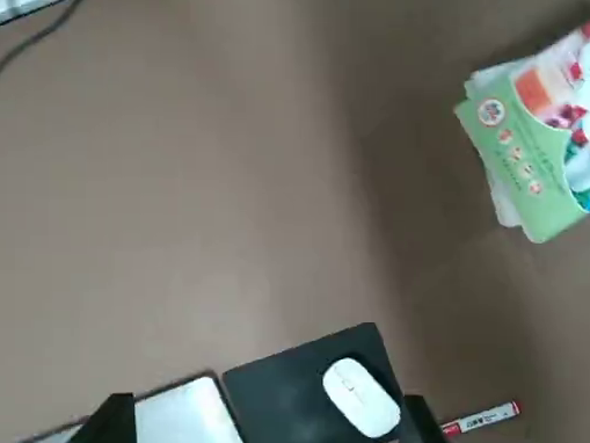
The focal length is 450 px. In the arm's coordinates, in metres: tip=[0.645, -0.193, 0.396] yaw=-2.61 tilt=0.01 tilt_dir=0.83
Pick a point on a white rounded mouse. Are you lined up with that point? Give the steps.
White rounded mouse: at (356, 393)
Where the gripper would land: (296, 254)
Offset right in the picture ≈ 0.072 m
Offset up in the picture ≈ -0.170 m
Picture right, in the arm's axes = (cos(yaw), sin(yaw)) = (cos(-2.61), sin(-2.61)) = (-0.862, -0.507)
Picture up, in the arm's axes = (-sin(yaw), cos(yaw)) = (0.507, -0.862)
Move = offset right × picture right + offset up × picture up = 0.072 × (-0.862, -0.507) + (-0.170) × (0.507, -0.862) = (-0.148, 0.110) m
Target = tip + move = (0.645, -0.193) + (-0.148, 0.110) = (0.497, -0.083) m
Length of the move = √((-0.148)² + 0.110²) = 0.184 m
Lined up (within 0.02 m)? 0.184 ≥ 0.02, so no
